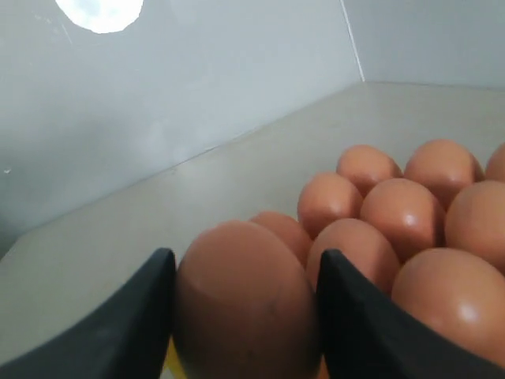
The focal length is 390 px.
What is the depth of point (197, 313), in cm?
9.4
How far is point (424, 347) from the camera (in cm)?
7.1
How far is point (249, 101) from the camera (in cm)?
72.0
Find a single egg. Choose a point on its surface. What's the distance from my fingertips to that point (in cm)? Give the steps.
Where the fingertips would meet: at (249, 276), depth ≈ 12.0 cm
Single egg: at (241, 316), depth ≈ 9.0 cm
Ahead = object depth − fingertip depth = 9.0 − 12.0 = -3.0 cm
Right of the fingertips ≈ -0.2 cm
Down from the fingertips ≈ 0.1 cm
Distance = √(ahead² + right² + down²) = √((-3.0)² + (-0.2)² + 0.1²) = 3.0 cm
